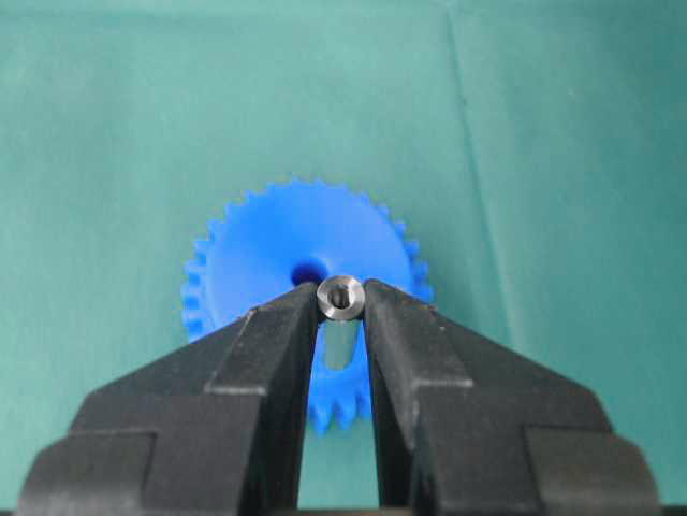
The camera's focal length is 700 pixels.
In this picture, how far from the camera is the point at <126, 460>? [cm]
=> 7.4 cm
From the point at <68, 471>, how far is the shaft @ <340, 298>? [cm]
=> 9.4 cm
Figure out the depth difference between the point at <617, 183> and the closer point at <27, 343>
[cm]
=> 4.3 cm
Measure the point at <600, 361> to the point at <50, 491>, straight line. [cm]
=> 24.3 cm
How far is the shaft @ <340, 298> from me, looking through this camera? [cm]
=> 16.1 cm
